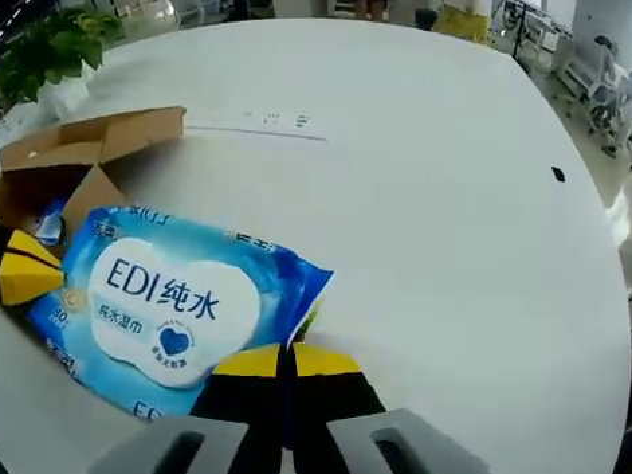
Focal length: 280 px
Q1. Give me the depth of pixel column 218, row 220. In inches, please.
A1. About 10.3 in.

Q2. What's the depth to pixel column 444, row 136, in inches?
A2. About 12.8 in.

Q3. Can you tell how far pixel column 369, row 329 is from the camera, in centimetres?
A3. About 20.2 cm.

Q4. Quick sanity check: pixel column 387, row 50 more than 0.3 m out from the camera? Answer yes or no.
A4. Yes.

